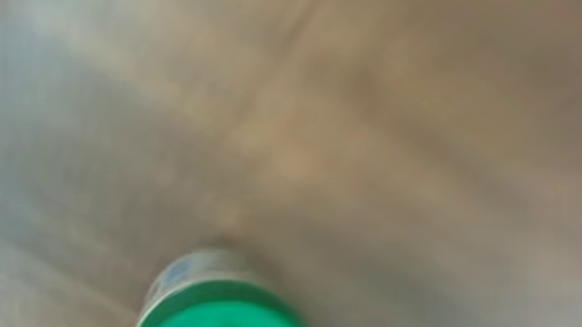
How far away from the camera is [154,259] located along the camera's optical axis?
27.0cm

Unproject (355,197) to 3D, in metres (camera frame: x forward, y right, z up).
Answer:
(0.285, 0.030, -0.017)

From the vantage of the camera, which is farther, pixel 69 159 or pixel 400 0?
pixel 400 0

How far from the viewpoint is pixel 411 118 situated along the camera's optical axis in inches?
11.35

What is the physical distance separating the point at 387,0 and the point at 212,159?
0.371 ft

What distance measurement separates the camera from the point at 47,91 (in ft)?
0.86

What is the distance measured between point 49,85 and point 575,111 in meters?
0.26

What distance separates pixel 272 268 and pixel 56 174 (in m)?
0.11

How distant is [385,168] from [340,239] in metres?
0.04

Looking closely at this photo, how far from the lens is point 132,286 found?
0.883 ft

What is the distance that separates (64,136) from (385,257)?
0.16m

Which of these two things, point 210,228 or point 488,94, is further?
point 488,94

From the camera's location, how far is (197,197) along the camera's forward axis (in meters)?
0.27

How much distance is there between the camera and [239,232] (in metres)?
0.28

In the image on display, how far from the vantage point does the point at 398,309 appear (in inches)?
11.40

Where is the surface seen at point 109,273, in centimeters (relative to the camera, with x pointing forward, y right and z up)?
(26.7, -8.5, -5.1)

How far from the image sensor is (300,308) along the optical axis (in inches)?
11.10

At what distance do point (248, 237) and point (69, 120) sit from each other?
0.10 m

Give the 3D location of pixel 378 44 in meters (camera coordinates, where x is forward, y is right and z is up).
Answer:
(0.285, 0.041, 0.057)

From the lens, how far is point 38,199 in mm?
262
